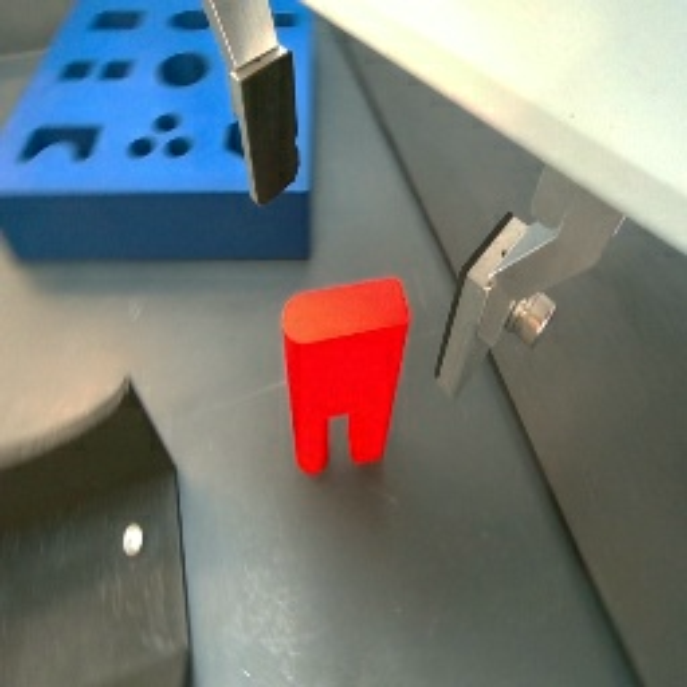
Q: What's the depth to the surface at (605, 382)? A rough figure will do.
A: 0.23 meters from the camera.
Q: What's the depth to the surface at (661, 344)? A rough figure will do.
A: 0.21 meters from the camera.
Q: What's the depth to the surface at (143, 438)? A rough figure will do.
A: 0.21 meters from the camera.
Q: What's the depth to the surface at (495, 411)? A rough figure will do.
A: 0.27 meters from the camera.
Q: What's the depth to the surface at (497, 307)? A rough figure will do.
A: 0.12 meters from the camera.
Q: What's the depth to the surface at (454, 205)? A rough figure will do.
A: 0.32 meters from the camera.
